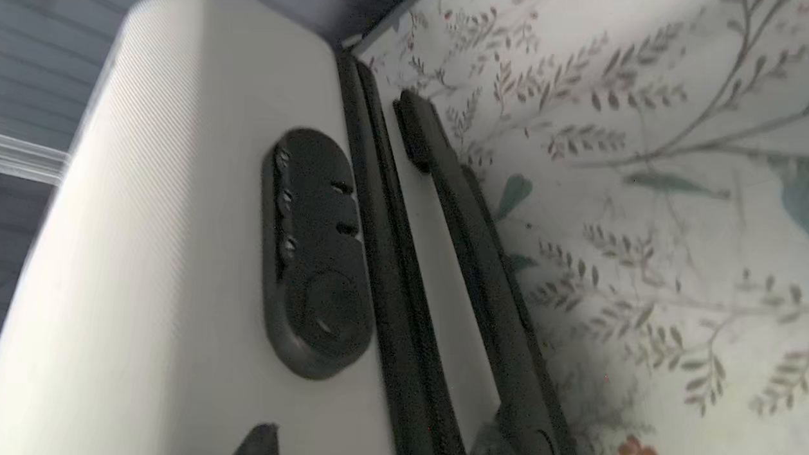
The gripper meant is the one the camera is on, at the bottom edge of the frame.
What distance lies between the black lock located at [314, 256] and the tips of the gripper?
2.3in.
